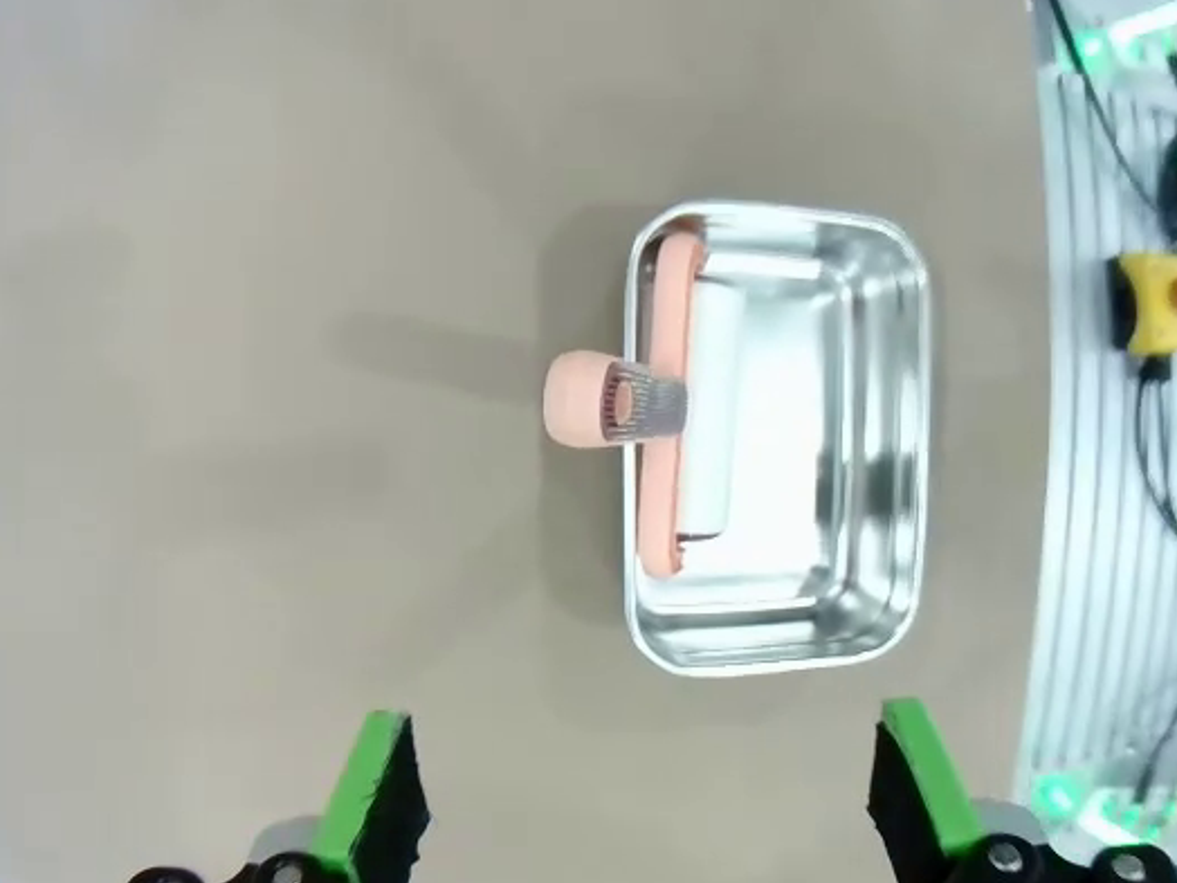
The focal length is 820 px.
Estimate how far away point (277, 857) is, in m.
0.098
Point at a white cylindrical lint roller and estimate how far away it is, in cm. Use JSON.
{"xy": [717, 306], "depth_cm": 30.7}
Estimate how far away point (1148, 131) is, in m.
0.554
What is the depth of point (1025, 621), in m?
0.410
